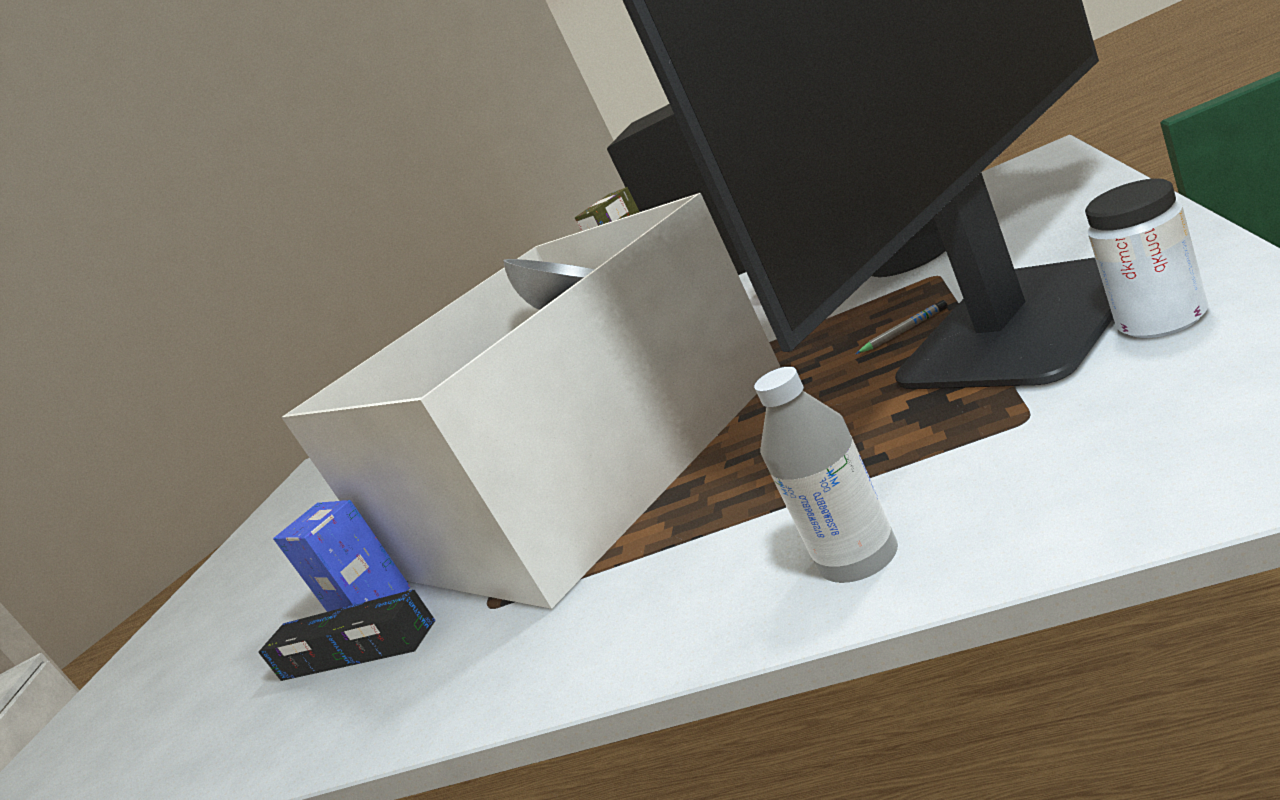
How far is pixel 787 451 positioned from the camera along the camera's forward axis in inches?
23.17

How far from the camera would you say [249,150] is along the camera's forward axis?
14.330 feet

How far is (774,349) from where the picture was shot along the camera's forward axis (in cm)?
107.0

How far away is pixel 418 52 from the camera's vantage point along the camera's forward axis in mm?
5216

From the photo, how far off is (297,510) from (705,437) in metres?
0.82

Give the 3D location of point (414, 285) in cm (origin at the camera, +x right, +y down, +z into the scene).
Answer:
(-127.2, -64.6, 498.6)

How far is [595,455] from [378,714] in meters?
0.29

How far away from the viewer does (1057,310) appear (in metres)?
0.80

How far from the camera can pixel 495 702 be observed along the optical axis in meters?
0.69

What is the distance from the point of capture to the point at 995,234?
81.6 cm

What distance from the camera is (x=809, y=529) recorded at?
614 mm

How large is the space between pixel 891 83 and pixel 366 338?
4344mm

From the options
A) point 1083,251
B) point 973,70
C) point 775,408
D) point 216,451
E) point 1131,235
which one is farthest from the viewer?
point 216,451

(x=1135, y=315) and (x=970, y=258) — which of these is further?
(x=970, y=258)

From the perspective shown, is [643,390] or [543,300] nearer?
[643,390]

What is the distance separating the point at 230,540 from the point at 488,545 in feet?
2.86

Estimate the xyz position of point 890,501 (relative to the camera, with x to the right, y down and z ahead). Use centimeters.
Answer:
(19.4, 7.9, 68.5)
